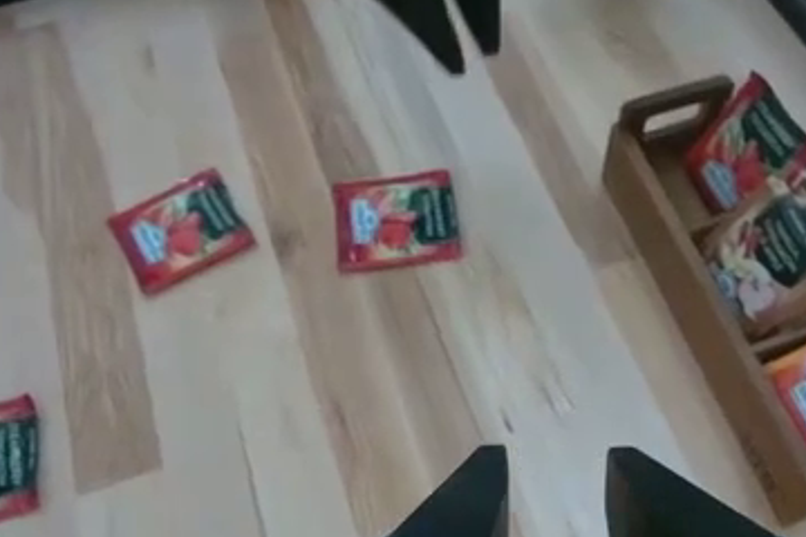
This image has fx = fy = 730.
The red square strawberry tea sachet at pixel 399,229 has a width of 0.074 m.
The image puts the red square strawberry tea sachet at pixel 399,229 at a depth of 0.451 m.
